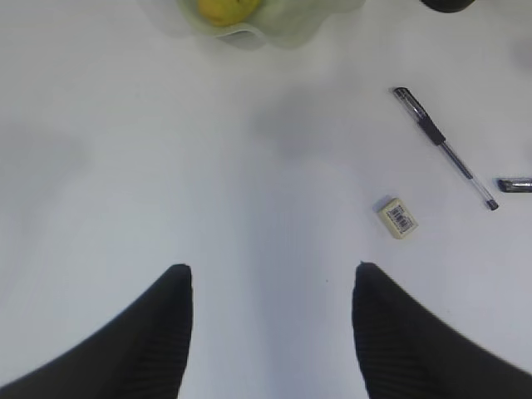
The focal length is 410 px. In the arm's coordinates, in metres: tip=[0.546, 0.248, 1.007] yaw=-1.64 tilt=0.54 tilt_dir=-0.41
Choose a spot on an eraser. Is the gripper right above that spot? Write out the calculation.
Eraser: at (398, 218)
Going straight down, the gripper lands at: (216, 259)
Gap right in the picture ≈ 0.161 m
Gap up in the picture ≈ 0.037 m
Picture right, in the arm's axes = (cos(yaw), sin(yaw)) = (cos(-1.64), sin(-1.64)) = (-0.069, -0.998)
Picture up, in the arm's axes = (-sin(yaw), cos(yaw)) = (0.998, -0.069)
Move = gap right × picture right + gap up × picture up = 0.161 × (-0.069, -0.998) + 0.037 × (0.998, -0.069) = (0.026, -0.163) m
Target = tip + move = (0.546, 0.248) + (0.026, -0.163) = (0.572, 0.085) m
Length of the move = √(0.026² + (-0.163)²) = 0.165 m
Lined up (within 0.02 m)? 0.165 ≥ 0.02, so no
